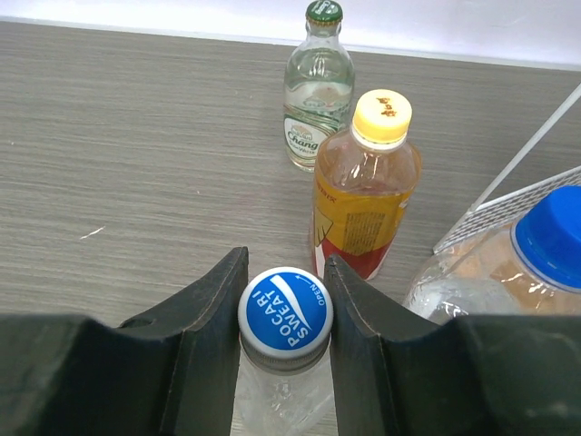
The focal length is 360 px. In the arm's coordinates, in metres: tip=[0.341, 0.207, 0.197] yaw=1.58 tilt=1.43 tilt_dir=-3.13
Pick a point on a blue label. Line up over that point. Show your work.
Blue label: at (287, 304)
Going straight down, the gripper lands at: (295, 351)
Error right in the picture ≈ 0.002 m
Error up in the picture ≈ -0.029 m (measured in the arm's xy plane; from this camera angle, the point appears above the landing spot)
Picture right, in the arm's axes = (cos(yaw), sin(yaw)) = (cos(1.58), sin(1.58)) = (-0.009, 1.000)
Picture up, in the arm's axes = (-sin(yaw), cos(yaw)) = (-1.000, -0.009)
Move = error right × picture right + error up × picture up = 0.002 × (-0.009, 1.000) + (-0.029) × (-1.000, -0.009) = (0.029, 0.002) m
New position = tip + move = (0.341, 0.207) + (0.029, 0.002) = (0.370, 0.209) m
Distance to move = √(0.029² + 0.002²) = 0.029 m
Lined up before moving (within 0.02 m)? 0.029 ≥ 0.02, so no
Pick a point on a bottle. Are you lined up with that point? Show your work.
Bottle: at (320, 74)
Going straight down, the gripper lands at: (295, 351)
Error right in the picture ≈ 0.024 m
Error up in the picture ≈ 0.193 m
Picture right, in the arm's axes = (cos(yaw), sin(yaw)) = (cos(1.58), sin(1.58)) = (-0.009, 1.000)
Picture up, in the arm's axes = (-sin(yaw), cos(yaw)) = (-1.000, -0.009)
Move = error right × picture right + error up × picture up = 0.024 × (-0.009, 1.000) + 0.193 × (-1.000, -0.009) = (-0.193, 0.022) m
New position = tip + move = (0.341, 0.207) + (-0.193, 0.022) = (0.148, 0.229) m
Distance to move = √((-0.193)² + 0.022²) = 0.194 m
Lined up (within 0.02 m)? 0.194 ≥ 0.02, so no
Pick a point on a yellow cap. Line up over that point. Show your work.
Yellow cap: at (382, 117)
Going straight down, the gripper lands at: (295, 351)
Error right in the picture ≈ 0.050 m
Error up in the picture ≈ 0.079 m
Picture right, in the arm's axes = (cos(yaw), sin(yaw)) = (cos(1.58), sin(1.58)) = (-0.009, 1.000)
Picture up, in the arm's axes = (-sin(yaw), cos(yaw)) = (-1.000, -0.009)
Move = error right × picture right + error up × picture up = 0.050 × (-0.009, 1.000) + 0.079 × (-1.000, -0.009) = (-0.079, 0.049) m
New position = tip + move = (0.341, 0.207) + (-0.079, 0.049) = (0.262, 0.256) m
Distance to move = √((-0.079)² + 0.049²) = 0.093 m
Lined up before moving (within 0.02 m)? 0.093 ≥ 0.02, so no
